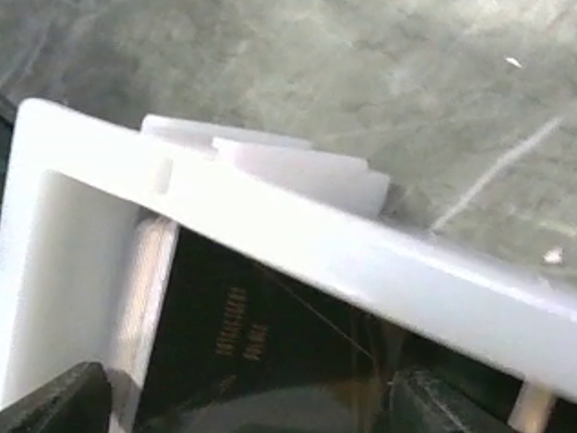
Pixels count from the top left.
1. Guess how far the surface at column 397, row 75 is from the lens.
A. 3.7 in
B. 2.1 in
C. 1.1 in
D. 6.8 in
D
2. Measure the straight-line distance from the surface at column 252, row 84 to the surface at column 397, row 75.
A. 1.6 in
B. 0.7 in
A
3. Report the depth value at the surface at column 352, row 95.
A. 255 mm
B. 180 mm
B
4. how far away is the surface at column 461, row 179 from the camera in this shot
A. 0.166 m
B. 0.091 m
A
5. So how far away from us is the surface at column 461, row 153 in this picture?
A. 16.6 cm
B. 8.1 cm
A
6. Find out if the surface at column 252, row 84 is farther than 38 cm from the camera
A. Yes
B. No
B
